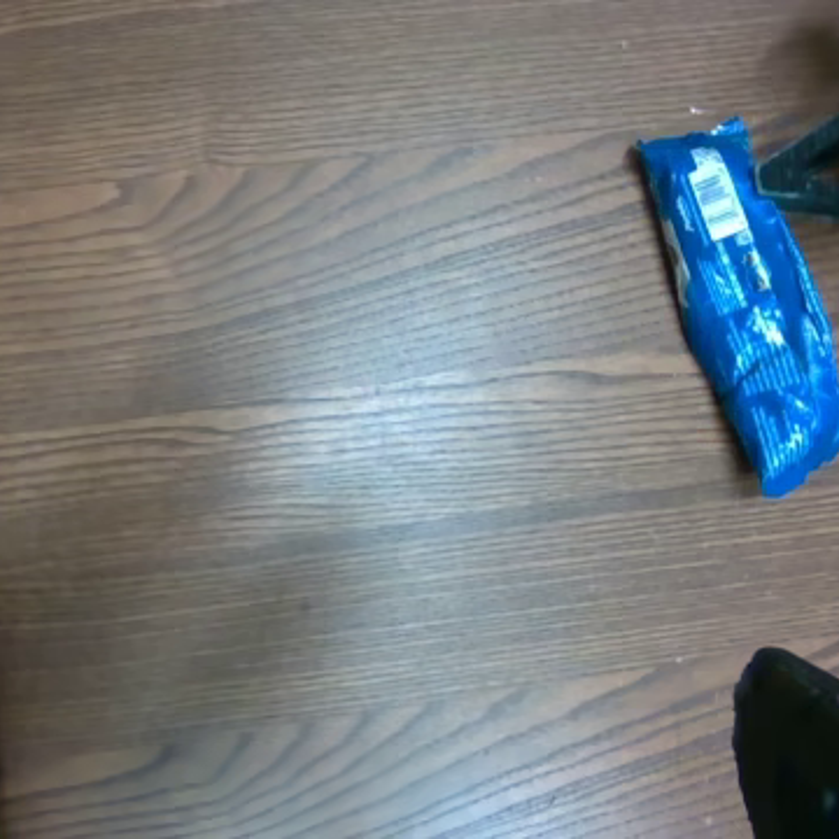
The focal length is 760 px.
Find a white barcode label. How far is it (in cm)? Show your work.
Position in the image: (725, 220)
Edge pixels: (700, 151), (730, 234)
Span in the image = sqrt((730 - 700)^2 + (234 - 151)^2) = 88 px
Real span ≈ 4.5 cm
Depth = focal length * real span / span in the image = 760 * 4.5 / 88 = 38.9 cm
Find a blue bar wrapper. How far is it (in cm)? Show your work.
Position in the image: (756, 322)
Edge pixels: (692, 133), (805, 473)
Span in the image = sqrt((805 - 692)^2 + (473 - 133)^2) = 358 px
Real span ≈ 18.3 cm
Depth = focal length * real span / span in the image = 760 * 18.3 / 358 = 38.8 cm
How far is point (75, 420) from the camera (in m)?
0.384
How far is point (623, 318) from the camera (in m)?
0.403
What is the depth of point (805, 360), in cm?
37.2
